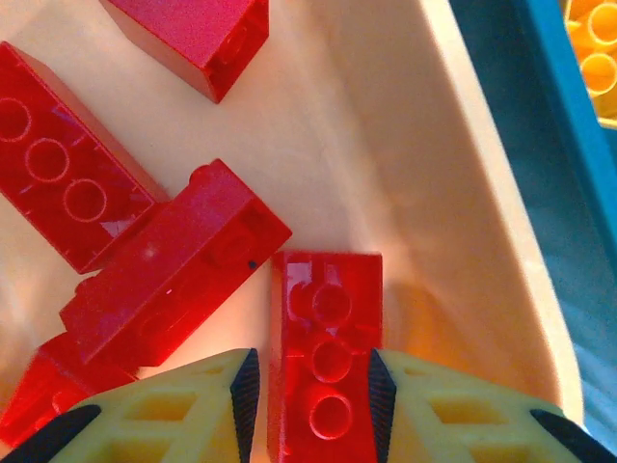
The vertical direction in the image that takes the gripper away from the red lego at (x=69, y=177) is down.
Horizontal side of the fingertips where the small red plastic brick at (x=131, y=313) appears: left
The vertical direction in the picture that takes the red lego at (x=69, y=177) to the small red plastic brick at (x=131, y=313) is down.
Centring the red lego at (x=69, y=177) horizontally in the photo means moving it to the right.
